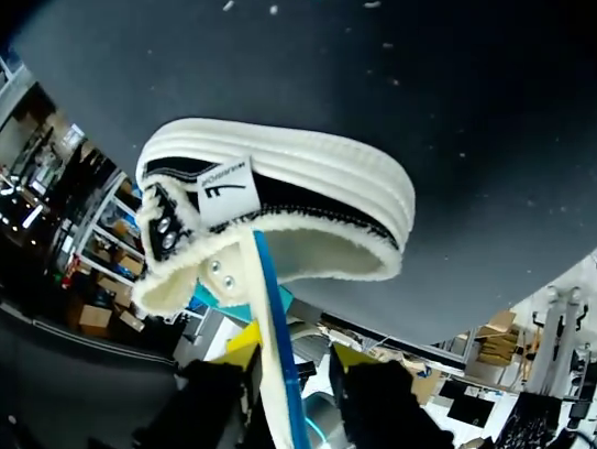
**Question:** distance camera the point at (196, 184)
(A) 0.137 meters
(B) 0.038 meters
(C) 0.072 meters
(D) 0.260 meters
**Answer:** (A) 0.137 meters

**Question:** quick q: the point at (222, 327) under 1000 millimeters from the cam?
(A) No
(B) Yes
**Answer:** (A) No

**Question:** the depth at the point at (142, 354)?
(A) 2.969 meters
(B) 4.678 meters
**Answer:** (A) 2.969 meters

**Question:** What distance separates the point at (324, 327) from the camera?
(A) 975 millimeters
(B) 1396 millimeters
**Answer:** (B) 1396 millimeters

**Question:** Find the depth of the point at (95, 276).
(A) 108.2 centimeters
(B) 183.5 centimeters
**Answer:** (B) 183.5 centimeters

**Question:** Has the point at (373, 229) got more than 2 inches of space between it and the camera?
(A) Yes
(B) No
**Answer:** (A) Yes

